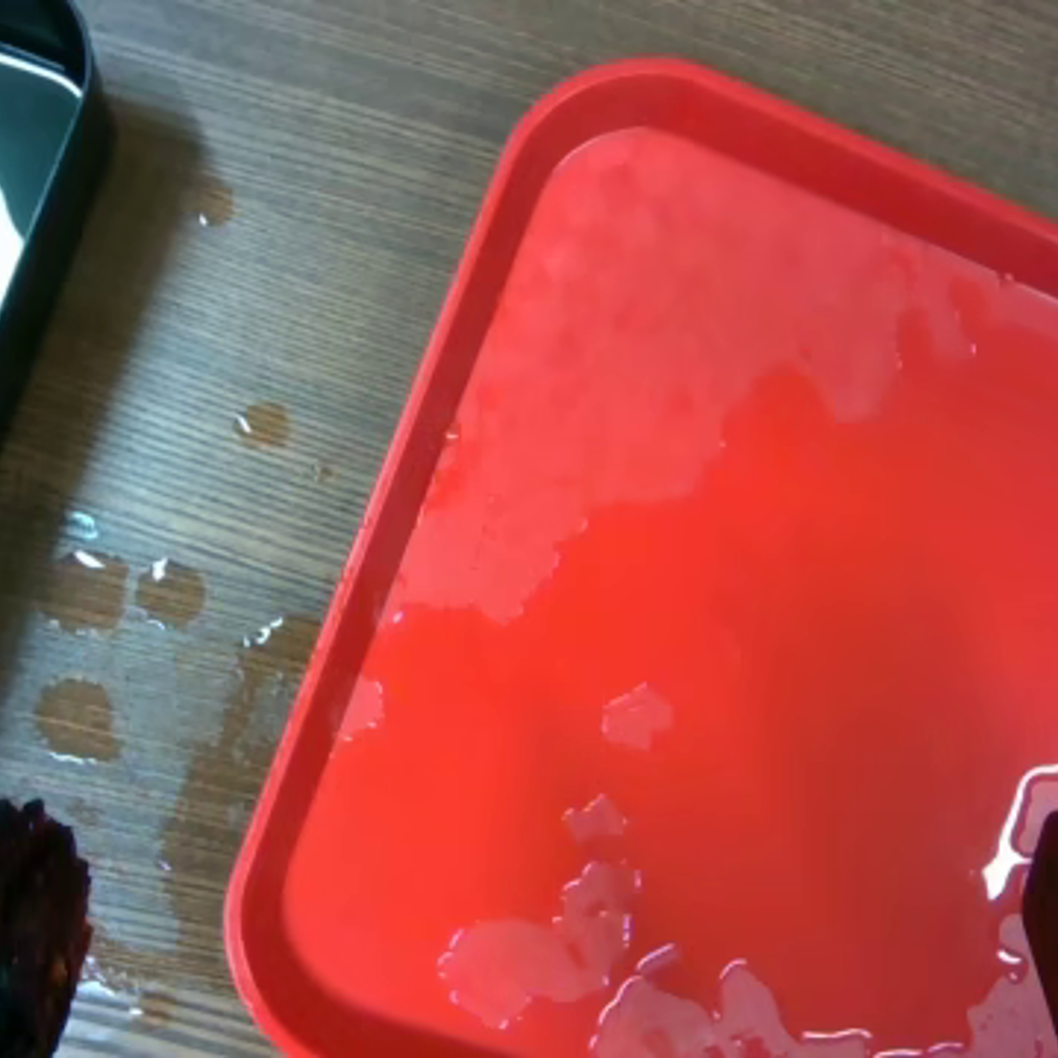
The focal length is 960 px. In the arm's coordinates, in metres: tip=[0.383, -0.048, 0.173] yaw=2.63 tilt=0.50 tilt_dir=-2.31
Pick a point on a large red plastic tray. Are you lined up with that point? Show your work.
Large red plastic tray: pixel (900, 539)
Spot straight below the gripper: (471, 664)
Gap right in the image ≈ 0.130 m
Gap up in the image ≈ 0.038 m
Image right, in the arm's axes = (cos(yaw), sin(yaw)) = (cos(2.63), sin(2.63)) = (-0.872, 0.490)
Image up, in the arm's axes = (-sin(yaw), cos(yaw)) = (-0.490, -0.872)
Move = gap right × image right + gap up × image up = 0.130 × (-0.872, 0.490) + 0.038 × (-0.490, -0.872) = (-0.132, 0.031) m
Target = tip + move = (0.383, -0.048) + (-0.132, 0.031) = (0.251, -0.017) m
Length of the move = √((-0.132)² + 0.031²) = 0.136 m
Lined up (within 0.02 m)? 0.136 ≥ 0.02, so no
